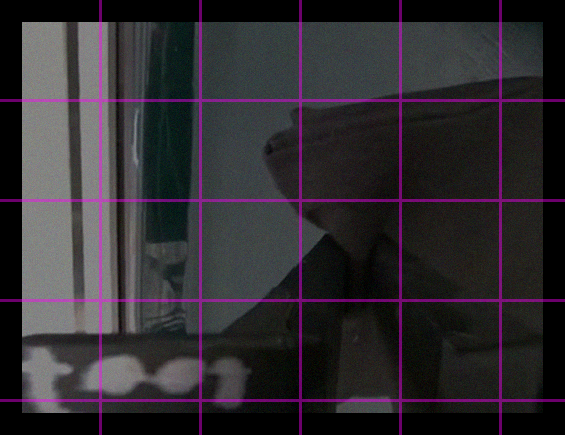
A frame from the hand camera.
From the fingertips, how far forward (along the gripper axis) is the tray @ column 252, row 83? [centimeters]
Approx. 11.3 centimeters.
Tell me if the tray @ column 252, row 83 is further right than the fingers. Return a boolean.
False
